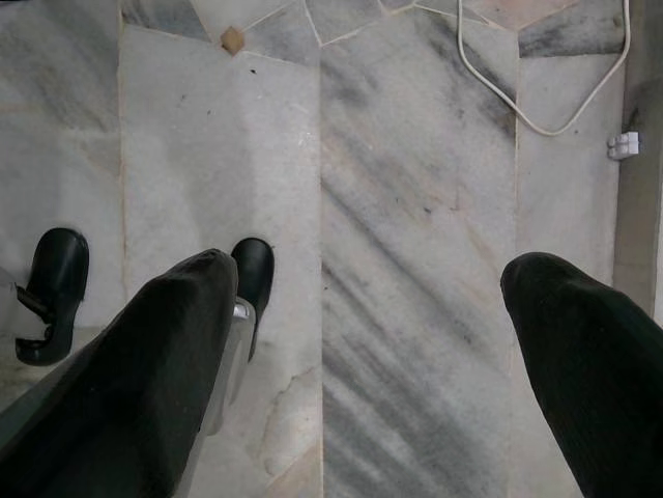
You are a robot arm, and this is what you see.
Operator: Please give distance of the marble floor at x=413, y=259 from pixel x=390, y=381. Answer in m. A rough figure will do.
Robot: ~0.20 m
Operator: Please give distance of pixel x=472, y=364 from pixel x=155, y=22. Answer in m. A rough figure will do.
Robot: ~0.71 m
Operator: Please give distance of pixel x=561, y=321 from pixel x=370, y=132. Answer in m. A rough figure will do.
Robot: ~0.60 m
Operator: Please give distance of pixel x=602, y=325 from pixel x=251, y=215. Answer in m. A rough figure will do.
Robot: ~0.59 m
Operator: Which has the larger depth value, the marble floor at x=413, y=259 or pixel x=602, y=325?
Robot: The marble floor at x=413, y=259 is the farther one.
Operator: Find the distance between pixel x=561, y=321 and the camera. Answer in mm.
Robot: Depth: 76 mm.
